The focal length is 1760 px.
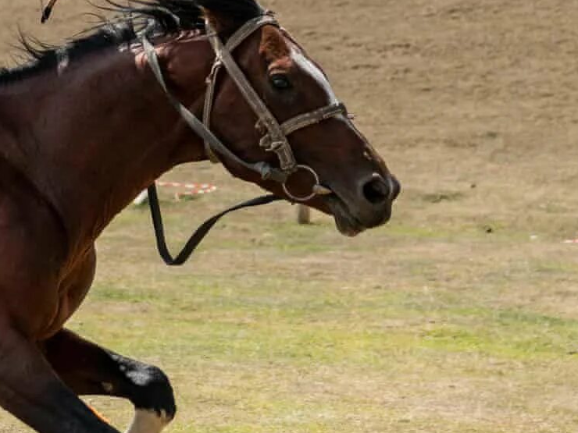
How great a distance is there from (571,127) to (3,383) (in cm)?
2871

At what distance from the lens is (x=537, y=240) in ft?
80.9

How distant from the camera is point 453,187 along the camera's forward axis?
29.7 m

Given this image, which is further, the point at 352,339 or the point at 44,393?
the point at 352,339

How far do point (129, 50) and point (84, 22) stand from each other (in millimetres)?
30639

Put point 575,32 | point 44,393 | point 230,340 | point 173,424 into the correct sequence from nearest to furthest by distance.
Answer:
point 44,393 < point 173,424 < point 230,340 < point 575,32

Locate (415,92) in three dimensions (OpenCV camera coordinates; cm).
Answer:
(256, -255, 3637)

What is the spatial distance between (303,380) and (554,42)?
2584 cm

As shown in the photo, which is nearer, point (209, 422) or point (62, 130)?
point (62, 130)

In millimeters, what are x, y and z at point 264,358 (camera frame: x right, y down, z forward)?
(-214, 1218, 15158)

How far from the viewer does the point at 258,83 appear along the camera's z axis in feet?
20.9

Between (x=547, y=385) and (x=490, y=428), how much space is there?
80.5 inches

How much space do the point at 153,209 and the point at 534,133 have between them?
89.5 ft

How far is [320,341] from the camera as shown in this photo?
16.3m

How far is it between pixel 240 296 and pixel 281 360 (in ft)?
13.3

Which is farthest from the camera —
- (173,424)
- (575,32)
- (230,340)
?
(575,32)

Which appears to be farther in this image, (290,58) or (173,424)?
(173,424)

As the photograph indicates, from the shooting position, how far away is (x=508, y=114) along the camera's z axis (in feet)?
115

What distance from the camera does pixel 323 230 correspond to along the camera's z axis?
24.6 meters

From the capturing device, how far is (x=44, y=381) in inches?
238

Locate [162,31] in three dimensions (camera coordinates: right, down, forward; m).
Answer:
(-0.48, -0.70, 6.65)

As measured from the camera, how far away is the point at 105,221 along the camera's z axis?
6514mm

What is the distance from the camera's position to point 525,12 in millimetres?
40638
